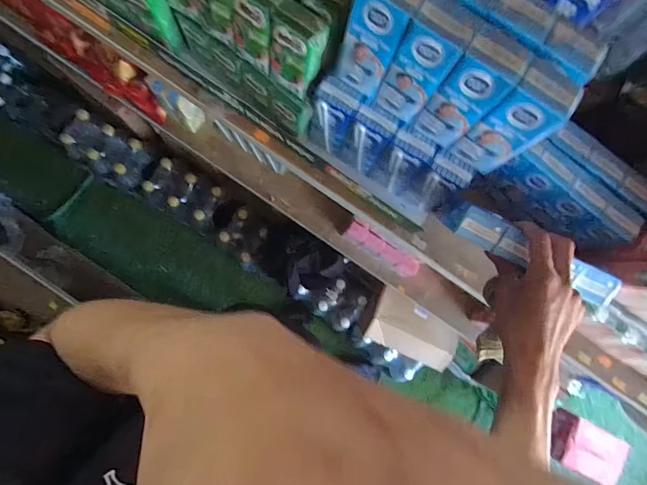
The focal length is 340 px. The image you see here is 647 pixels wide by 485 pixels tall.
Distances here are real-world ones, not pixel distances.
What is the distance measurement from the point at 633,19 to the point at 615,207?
201mm

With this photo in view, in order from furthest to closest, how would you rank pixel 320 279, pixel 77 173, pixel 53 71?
pixel 77 173 → pixel 53 71 → pixel 320 279

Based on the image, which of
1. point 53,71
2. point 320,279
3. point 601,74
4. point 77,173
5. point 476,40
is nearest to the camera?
point 476,40

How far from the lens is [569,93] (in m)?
0.28

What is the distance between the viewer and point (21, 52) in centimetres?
119.2

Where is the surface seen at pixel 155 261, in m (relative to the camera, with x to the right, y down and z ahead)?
(-0.700, 0.080, 1.423)

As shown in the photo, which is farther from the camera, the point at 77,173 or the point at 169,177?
the point at 77,173

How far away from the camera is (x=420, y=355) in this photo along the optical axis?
1.23m

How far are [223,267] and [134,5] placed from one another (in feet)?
3.46

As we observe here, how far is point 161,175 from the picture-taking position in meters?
1.09

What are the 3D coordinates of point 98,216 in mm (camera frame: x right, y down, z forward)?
(-912, -104, 1387)

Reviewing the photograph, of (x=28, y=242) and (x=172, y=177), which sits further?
(x=28, y=242)

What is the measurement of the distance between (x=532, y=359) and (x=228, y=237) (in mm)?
913

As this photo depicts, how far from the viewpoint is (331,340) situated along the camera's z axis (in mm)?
1358

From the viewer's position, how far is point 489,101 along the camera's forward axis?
302mm

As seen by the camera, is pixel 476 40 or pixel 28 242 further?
pixel 28 242

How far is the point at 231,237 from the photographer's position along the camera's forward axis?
3.592 feet

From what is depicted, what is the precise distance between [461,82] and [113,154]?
113.5 centimetres

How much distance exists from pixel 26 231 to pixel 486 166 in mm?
1522

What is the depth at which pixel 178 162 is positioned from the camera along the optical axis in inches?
44.90

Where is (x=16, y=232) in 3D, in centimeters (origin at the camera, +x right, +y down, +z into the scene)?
(-108.2, -3.4, 120.7)

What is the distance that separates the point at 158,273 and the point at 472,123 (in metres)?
1.38

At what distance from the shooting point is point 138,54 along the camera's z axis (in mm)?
487
